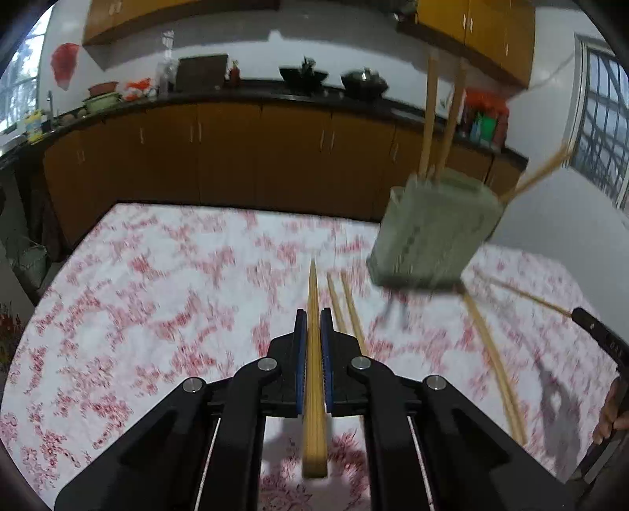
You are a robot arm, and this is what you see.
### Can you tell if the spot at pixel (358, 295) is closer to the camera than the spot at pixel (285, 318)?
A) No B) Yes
A) No

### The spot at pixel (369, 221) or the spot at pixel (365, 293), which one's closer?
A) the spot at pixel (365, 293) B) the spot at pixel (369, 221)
A) the spot at pixel (365, 293)

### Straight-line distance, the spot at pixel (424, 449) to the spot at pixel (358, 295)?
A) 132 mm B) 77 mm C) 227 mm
C) 227 mm

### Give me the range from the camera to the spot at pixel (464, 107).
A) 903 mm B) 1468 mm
B) 1468 mm

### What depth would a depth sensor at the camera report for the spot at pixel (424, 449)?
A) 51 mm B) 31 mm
A) 51 mm

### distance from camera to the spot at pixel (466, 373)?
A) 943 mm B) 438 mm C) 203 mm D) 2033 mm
C) 203 mm

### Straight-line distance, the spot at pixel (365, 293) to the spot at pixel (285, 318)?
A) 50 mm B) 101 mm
B) 101 mm

